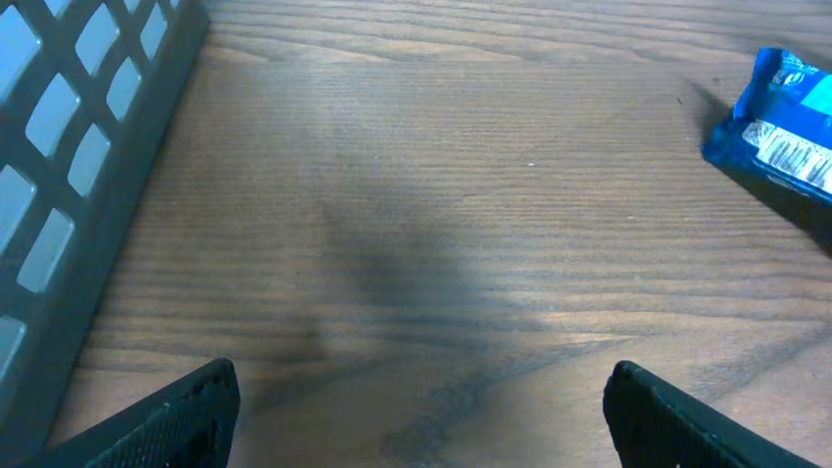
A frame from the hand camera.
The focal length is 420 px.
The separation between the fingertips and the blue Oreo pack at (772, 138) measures 0.242 m.
